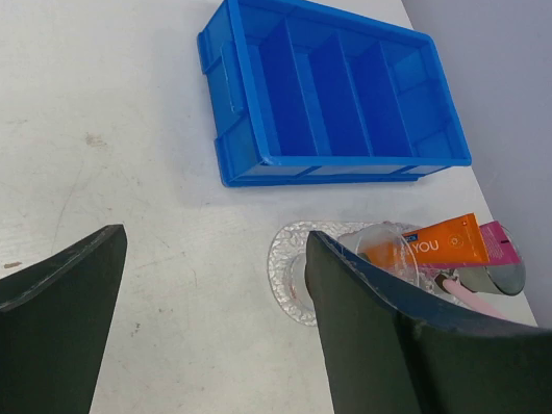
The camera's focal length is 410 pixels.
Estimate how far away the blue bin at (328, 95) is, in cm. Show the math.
Real size ≈ 20.5 cm
Edge pixels: (331, 8), (336, 182)
Size in the image = sqrt((336 - 331)^2 + (182 - 8)^2) = 174 px
Distance from the camera = focal length * real size / size in the image = 410 * 20.5 / 174 = 48.3 cm
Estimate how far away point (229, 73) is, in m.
0.401
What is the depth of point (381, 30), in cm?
52.7
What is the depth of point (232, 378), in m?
0.382
